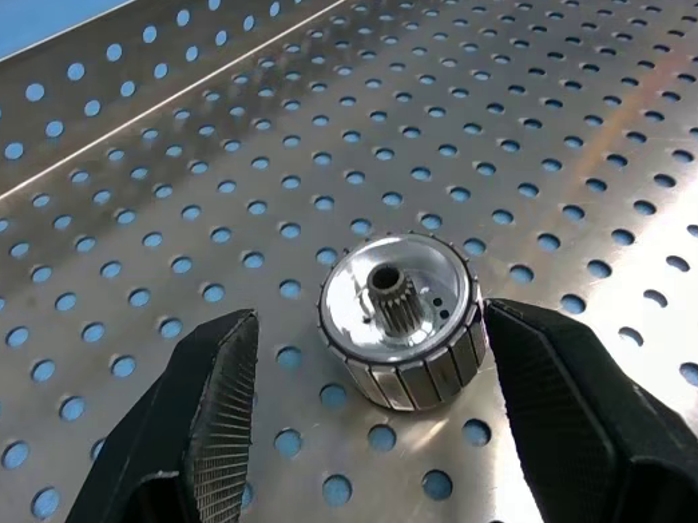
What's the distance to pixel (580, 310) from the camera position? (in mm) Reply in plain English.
Around 152 mm.
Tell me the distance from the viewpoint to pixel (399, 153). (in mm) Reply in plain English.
195 mm or so.
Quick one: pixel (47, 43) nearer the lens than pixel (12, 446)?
Nope.
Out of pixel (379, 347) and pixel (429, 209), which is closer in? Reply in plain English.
Pixel (379, 347) is nearer the lens.
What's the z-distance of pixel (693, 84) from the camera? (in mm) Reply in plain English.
About 209 mm from the camera.
